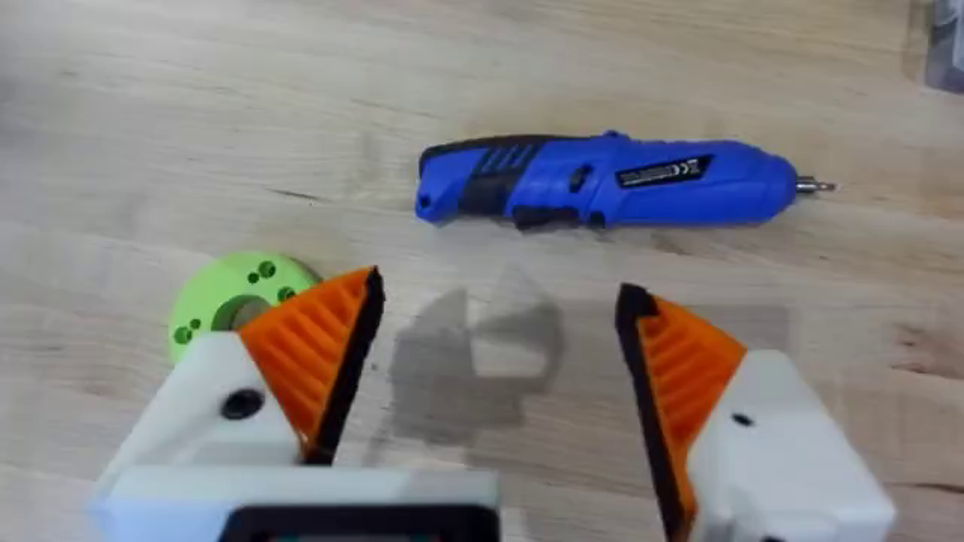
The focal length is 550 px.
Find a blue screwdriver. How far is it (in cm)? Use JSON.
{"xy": [603, 181], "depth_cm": 28.5}
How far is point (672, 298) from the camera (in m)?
0.315
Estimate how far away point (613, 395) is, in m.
0.308
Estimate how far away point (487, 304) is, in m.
0.319
